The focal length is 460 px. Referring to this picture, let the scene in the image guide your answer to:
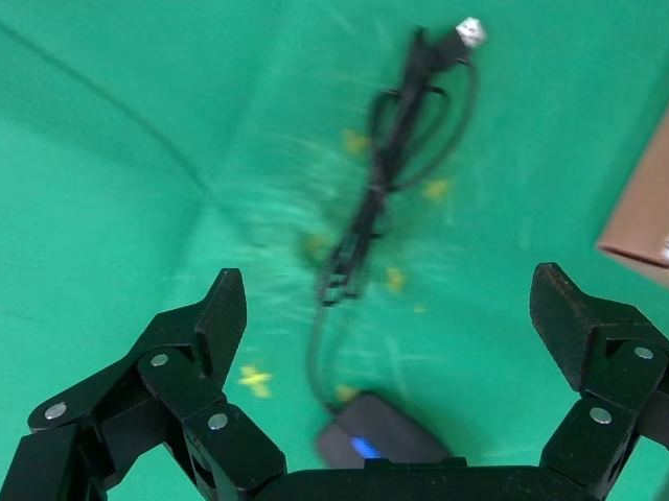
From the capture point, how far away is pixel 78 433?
85 mm

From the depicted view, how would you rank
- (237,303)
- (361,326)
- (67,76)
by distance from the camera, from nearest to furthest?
(237,303), (67,76), (361,326)

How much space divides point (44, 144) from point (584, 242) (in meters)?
0.314

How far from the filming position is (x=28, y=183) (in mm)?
213

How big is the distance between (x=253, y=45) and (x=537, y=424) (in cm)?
31.5

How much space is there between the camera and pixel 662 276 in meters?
0.292

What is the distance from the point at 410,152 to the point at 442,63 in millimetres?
50

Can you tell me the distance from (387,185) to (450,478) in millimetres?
199

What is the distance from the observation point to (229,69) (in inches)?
8.70

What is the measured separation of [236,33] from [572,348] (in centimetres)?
19.6

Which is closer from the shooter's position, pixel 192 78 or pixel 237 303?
pixel 237 303

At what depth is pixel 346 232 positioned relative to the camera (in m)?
0.255

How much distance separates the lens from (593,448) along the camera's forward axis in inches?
2.81

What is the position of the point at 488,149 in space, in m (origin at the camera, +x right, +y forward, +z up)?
(0.091, 0.264, 0.059)

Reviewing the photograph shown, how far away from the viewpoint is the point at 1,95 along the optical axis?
20.2 cm

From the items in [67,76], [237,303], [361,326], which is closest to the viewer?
[237,303]

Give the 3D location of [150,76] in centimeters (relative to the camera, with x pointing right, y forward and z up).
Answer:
(-8.4, 21.4, 8.0)

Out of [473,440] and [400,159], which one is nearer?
[400,159]

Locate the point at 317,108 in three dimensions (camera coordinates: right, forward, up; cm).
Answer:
(-0.9, 23.5, 7.3)

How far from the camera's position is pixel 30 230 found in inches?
8.58

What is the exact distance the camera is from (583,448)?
0.235 ft

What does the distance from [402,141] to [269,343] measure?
0.445ft
